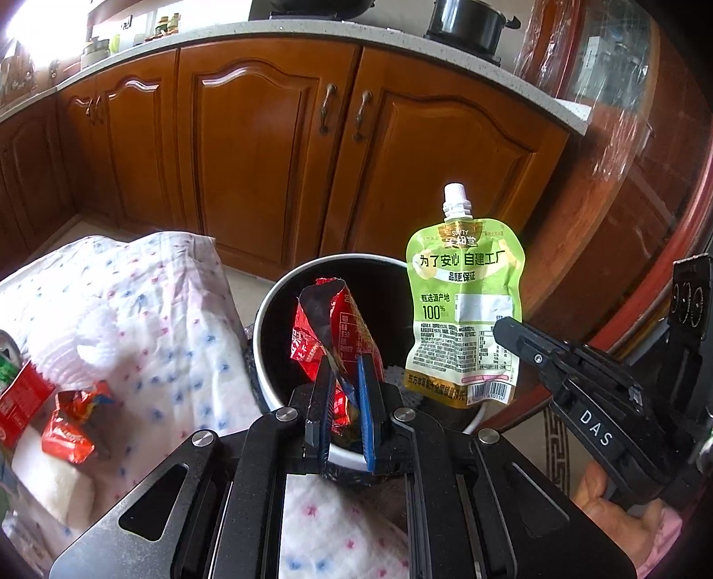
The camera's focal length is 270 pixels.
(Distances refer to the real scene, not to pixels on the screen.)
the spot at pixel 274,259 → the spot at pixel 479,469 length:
73.9 cm.
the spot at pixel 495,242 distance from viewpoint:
14.7 cm.
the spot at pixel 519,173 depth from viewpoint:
42.6 cm.
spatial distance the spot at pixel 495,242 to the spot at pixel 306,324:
12.0 cm.
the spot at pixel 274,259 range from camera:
74.3 cm.
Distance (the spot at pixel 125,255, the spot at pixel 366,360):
28.5 cm.
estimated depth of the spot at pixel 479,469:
5.2 cm.
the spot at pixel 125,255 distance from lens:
23.0 cm.
